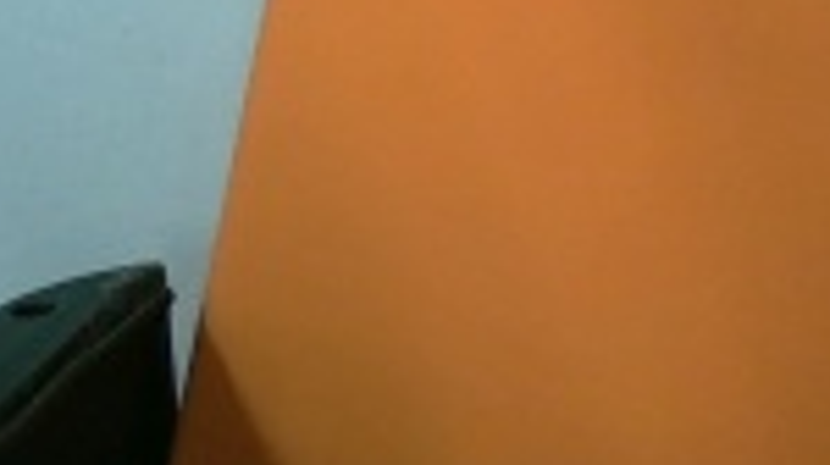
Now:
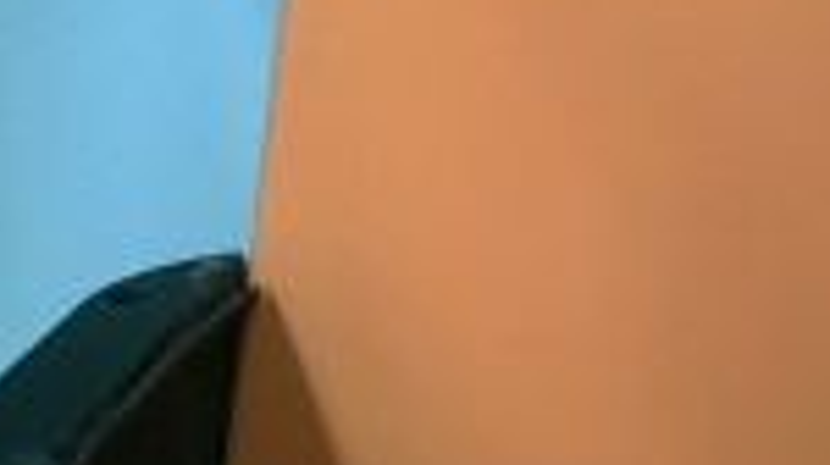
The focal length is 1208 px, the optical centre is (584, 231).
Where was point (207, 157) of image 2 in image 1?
out of view
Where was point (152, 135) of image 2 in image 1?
out of view
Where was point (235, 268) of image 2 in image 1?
on the gripper
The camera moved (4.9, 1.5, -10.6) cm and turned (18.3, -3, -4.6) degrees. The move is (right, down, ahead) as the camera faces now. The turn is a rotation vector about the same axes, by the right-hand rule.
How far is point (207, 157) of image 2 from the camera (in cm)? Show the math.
Same point in image 1: out of view, so can't triangulate
Depth by eye ≈ 22.1 cm
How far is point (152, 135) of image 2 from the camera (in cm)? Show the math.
Same point in image 1: out of view, so can't triangulate
Depth by eye ≈ 22.4 cm
